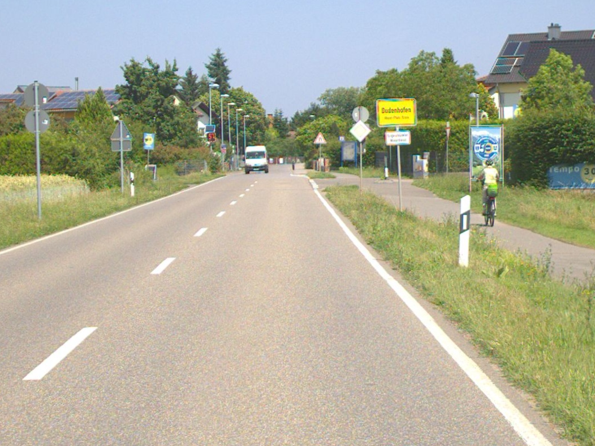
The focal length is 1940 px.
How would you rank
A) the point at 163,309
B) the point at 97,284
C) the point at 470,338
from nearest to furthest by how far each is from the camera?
the point at 470,338 → the point at 163,309 → the point at 97,284

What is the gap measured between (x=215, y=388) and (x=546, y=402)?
218 centimetres

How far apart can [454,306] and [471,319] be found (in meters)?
1.67

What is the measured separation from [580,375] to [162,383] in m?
2.83

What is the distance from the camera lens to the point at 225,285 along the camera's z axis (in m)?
22.4

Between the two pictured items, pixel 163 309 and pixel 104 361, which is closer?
pixel 104 361

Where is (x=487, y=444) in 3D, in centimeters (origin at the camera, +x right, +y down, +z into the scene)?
(99, 115, 1012)

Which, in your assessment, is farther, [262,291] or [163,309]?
[262,291]

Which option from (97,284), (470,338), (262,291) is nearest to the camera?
(470,338)

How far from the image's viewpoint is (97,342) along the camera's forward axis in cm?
1570

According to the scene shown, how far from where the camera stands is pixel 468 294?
19.0m

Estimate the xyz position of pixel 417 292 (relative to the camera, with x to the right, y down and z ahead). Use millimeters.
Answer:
(1305, 756, 21143)

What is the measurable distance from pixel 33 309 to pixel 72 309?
1.44ft

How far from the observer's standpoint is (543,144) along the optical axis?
252 ft

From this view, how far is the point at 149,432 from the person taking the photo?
10.7m

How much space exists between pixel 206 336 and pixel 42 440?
5.91 metres

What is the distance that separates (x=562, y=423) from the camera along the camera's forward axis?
10825mm

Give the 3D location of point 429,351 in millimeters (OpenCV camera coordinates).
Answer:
(1022, 990, 15032)

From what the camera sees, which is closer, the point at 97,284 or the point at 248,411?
the point at 248,411

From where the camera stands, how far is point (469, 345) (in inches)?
605

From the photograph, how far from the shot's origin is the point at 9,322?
17798 mm

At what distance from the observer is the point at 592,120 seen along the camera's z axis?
246ft

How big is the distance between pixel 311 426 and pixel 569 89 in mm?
67427
